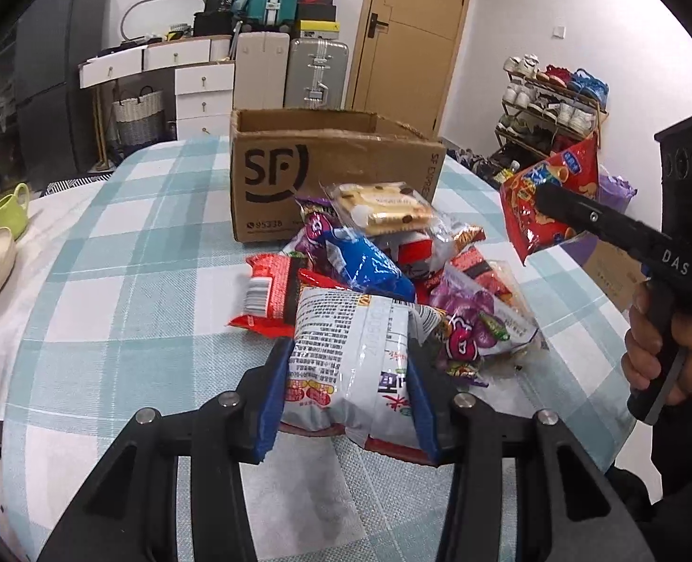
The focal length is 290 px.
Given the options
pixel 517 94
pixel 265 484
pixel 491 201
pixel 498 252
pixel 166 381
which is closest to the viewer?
pixel 265 484

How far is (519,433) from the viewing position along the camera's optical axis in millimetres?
62

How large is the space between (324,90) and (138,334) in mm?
1726

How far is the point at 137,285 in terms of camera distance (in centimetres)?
20.6

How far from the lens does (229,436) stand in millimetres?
63

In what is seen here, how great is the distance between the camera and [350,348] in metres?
0.104

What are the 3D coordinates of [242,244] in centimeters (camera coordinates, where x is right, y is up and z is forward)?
(-10.1, 3.5, 27.1)

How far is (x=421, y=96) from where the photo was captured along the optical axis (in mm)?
2109

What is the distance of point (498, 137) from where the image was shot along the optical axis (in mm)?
1620

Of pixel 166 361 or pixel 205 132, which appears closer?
pixel 166 361

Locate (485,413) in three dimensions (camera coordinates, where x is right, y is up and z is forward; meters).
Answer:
(0.038, -0.036, 0.066)

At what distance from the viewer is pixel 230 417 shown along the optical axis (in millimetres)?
67

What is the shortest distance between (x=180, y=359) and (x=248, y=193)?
14.8cm

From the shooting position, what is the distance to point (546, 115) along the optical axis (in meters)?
1.143

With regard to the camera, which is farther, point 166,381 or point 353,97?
point 353,97

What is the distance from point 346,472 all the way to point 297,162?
0.231 metres

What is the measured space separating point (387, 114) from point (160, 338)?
2521 millimetres

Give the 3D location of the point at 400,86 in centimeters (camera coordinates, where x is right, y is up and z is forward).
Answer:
(46.1, 161.3, 200.5)

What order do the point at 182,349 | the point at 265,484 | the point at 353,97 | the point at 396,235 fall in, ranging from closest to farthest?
the point at 265,484 → the point at 182,349 → the point at 396,235 → the point at 353,97

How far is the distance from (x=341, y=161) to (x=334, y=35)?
175.8 centimetres

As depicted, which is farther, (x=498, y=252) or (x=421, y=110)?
(x=421, y=110)

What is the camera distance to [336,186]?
0.238 meters

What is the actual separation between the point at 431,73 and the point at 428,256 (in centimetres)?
255.5
